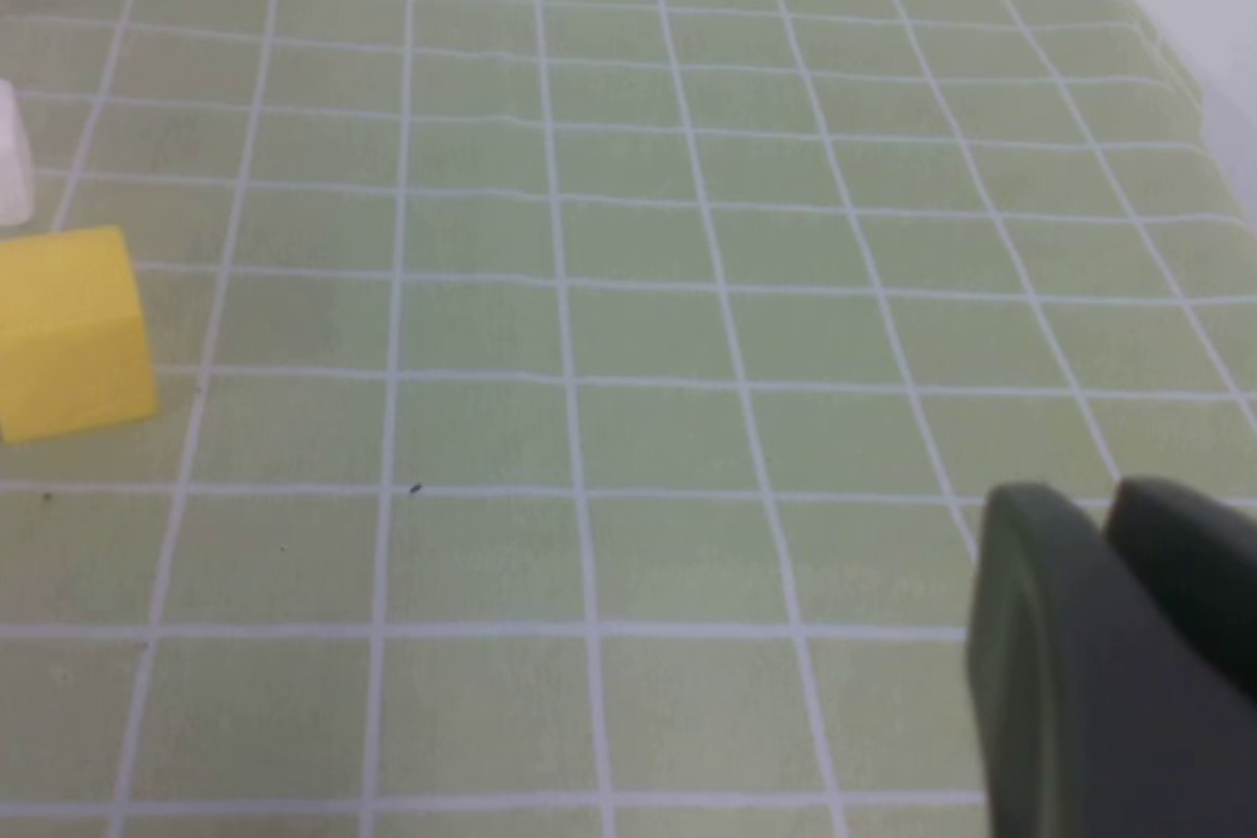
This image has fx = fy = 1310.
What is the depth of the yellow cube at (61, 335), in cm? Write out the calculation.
True size ≈ 4.8 cm
Edge pixels: (41, 235), (80, 429)
Apparent size = √((80 - 41)² + (429 - 235)²) = 198 px
Distance from the camera = focal length · true size / apparent size = 1310 · 4.8 / 198 = 31.8 cm
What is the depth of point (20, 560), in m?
0.297
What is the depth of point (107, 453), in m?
0.322
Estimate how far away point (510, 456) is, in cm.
33.9
